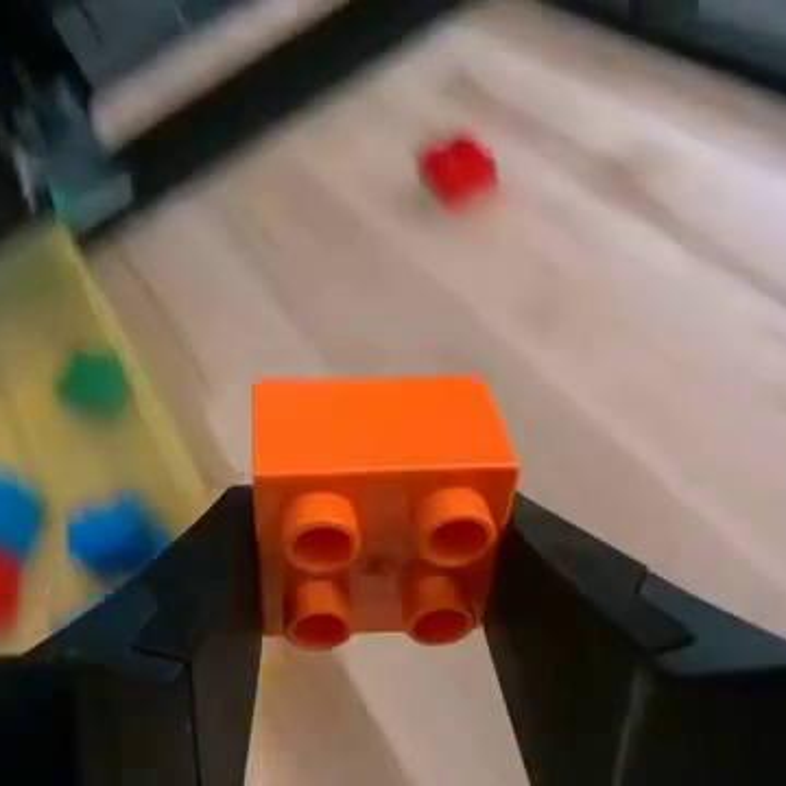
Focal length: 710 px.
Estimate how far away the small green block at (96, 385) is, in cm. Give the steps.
Physical size ≈ 3.8 cm
Edges: (57, 385), (127, 385)
Apparent size = 127 − 57 = 70 px
Distance from the camera = focal length × physical size / apparent size = 710 × 3.8 / 70 = 38.5 cm
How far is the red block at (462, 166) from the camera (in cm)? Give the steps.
Physical size ≈ 3.7 cm
Edges: (426, 185), (490, 153)
Apparent size = √((490 − 426)² + (185 − 153)²) = 72 px
Distance from the camera = focal length × physical size / apparent size = 710 × 3.7 / 72 = 36.5 cm
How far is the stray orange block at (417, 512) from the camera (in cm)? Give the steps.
Physical size ≈ 3.1 cm
Edges: (256, 515), (509, 511)
Apparent size = √((509 − 256)² + (515 − 511)²) = 253 px
Distance from the camera = focal length × physical size / apparent size = 710 × 3.1 / 253 = 8.7 cm
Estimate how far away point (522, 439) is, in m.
0.289
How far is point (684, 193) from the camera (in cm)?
33.5
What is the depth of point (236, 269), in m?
0.412
